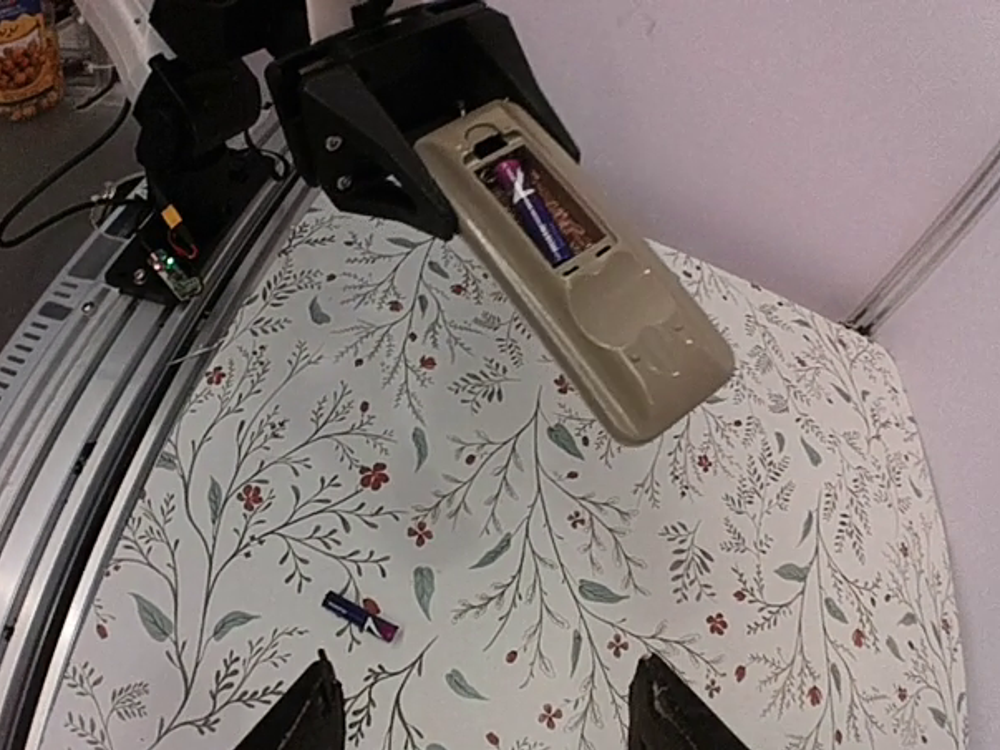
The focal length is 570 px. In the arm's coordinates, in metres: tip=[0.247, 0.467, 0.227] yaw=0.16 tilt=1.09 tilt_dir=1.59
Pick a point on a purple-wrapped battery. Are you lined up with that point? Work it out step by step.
Purple-wrapped battery: pixel (513, 178)
Where the gripper would land if lowered straight down: (378, 728)
Error right in the picture: about 0.011 m
Error up in the picture: about 0.149 m
Picture right, in the arm's axes = (cos(yaw), sin(yaw)) = (cos(0.16), sin(0.16)) = (0.987, 0.159)
Picture up, in the arm's axes = (-sin(yaw), cos(yaw)) = (-0.159, 0.987)
Move = error right * picture right + error up * picture up = 0.011 * (0.987, 0.159) + 0.149 * (-0.159, 0.987) = (-0.013, 0.149) m
New position = tip + move = (0.247, 0.467) + (-0.013, 0.149) = (0.234, 0.616) m
Distance to move = sqrt((-0.013)^2 + 0.149^2) = 0.150 m
Lined up (within 0.02 m)? 0.150 >= 0.02, so no
